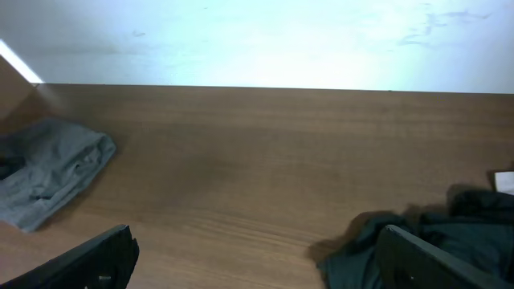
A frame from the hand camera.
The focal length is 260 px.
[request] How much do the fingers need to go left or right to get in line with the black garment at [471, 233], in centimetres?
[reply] Close to 31.2 centimetres to the right.
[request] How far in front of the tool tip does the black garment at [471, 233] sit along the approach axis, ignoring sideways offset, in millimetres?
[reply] Roughly 216 millimetres.
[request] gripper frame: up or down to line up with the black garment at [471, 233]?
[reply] It's down in the gripper's frame.
